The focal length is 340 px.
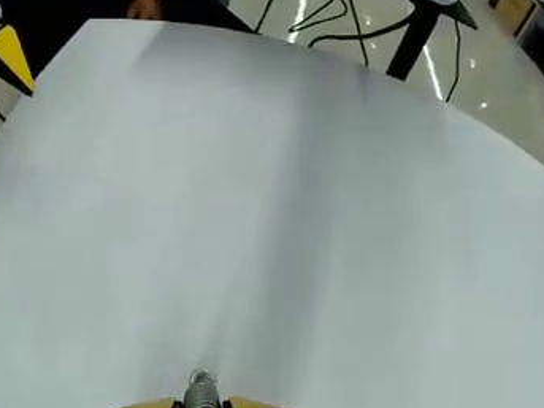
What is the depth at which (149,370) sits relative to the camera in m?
0.179

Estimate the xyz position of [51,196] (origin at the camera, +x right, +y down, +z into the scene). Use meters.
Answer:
(-0.170, -0.012, 0.222)

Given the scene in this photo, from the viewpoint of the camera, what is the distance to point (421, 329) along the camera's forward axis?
233 millimetres

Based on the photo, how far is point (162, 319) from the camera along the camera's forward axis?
0.197 metres

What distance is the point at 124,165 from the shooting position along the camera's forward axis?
247mm

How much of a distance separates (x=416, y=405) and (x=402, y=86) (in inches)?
13.36

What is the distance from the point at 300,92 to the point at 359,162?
9.2 centimetres

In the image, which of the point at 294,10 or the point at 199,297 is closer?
the point at 199,297

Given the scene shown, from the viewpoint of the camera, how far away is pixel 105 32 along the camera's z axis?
0.336 metres

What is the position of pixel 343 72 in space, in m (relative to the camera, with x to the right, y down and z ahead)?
(0.087, -0.151, 0.362)

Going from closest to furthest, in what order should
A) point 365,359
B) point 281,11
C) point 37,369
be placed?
point 37,369 → point 365,359 → point 281,11

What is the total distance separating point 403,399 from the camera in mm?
204

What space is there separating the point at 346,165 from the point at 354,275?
0.321 feet

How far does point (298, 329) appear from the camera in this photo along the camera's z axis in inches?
8.40

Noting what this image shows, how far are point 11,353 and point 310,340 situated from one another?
208mm

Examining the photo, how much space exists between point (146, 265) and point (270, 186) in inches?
4.39

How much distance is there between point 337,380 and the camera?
0.202m

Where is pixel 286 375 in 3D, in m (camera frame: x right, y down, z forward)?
(0.013, 0.109, 0.197)

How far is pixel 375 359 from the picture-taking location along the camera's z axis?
21.4 cm

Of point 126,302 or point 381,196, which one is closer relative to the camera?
point 126,302

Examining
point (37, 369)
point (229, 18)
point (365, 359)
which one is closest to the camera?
point (37, 369)

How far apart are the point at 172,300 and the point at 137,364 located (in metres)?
0.048

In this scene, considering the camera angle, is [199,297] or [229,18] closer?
[199,297]
